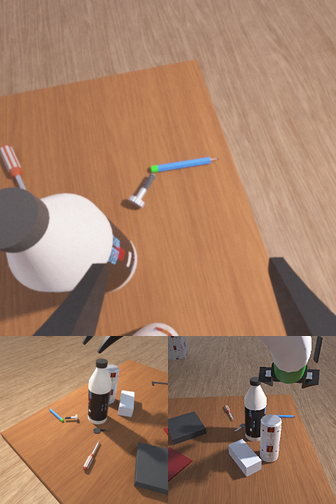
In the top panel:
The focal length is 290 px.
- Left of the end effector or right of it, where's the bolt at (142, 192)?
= left
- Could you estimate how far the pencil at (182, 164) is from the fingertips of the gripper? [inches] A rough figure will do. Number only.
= 9
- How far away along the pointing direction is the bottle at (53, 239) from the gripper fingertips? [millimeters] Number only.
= 30
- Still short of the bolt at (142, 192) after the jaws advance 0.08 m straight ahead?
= yes
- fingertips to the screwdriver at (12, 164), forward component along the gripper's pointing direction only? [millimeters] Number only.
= 227
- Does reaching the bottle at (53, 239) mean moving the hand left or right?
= left
